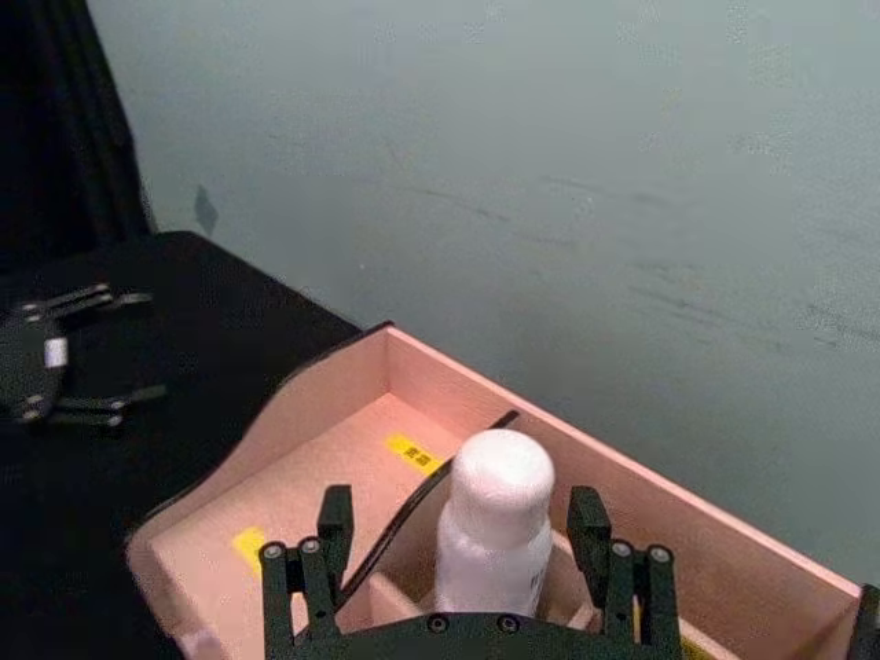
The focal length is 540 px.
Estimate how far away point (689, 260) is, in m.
0.328
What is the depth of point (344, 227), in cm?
55.3
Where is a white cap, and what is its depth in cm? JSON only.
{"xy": [502, 470], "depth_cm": 18.4}
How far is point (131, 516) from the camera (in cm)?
39.0
